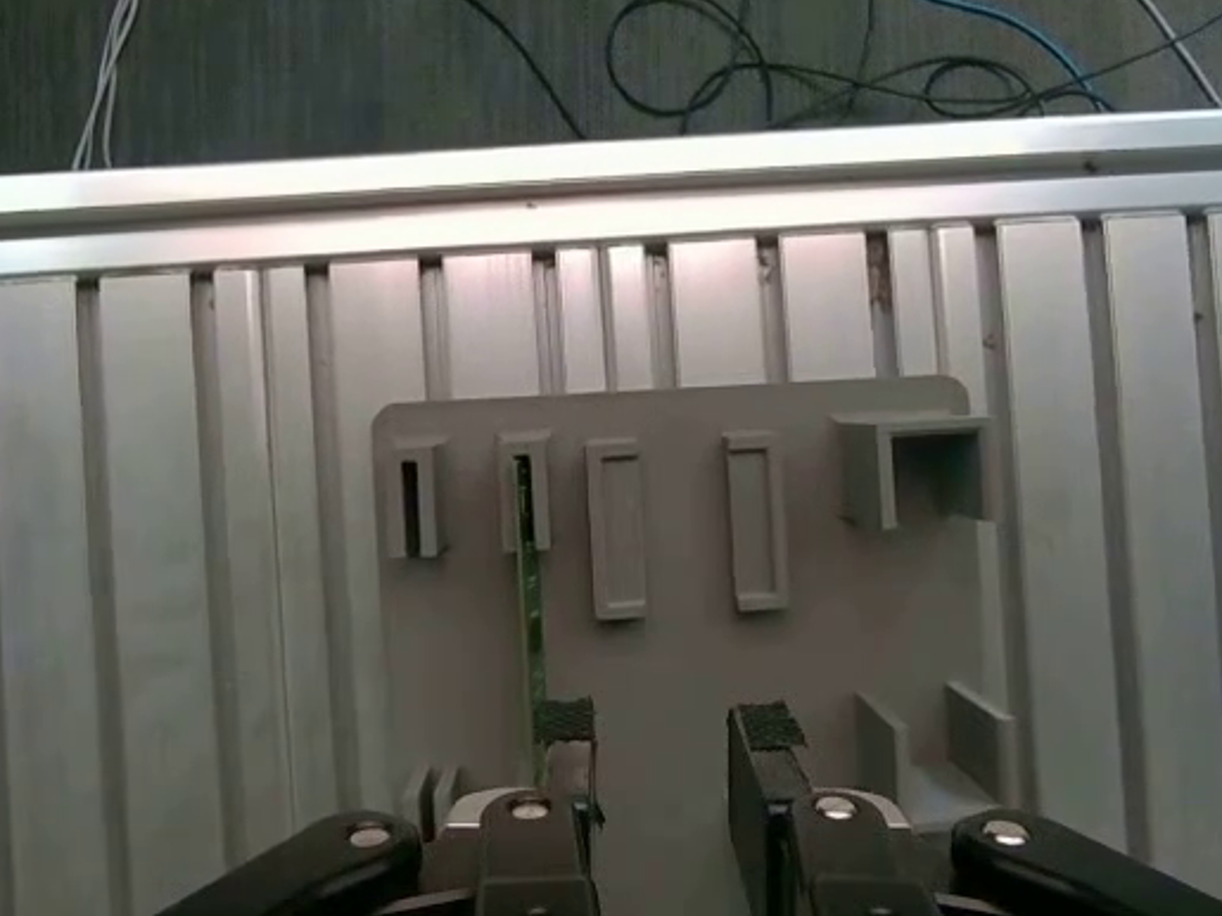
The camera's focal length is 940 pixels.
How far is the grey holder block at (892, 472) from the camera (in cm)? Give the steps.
Physical span: about 4.4 cm
Opposite edges: (843, 472), (983, 472)
Apparent span = 983 - 843 = 140 px
Distance = focal length * physical span / apparent span = 940 * 4.4 / 140 = 29.5 cm
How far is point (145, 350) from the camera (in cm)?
32.7
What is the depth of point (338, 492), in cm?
32.8
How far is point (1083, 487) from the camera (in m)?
0.336
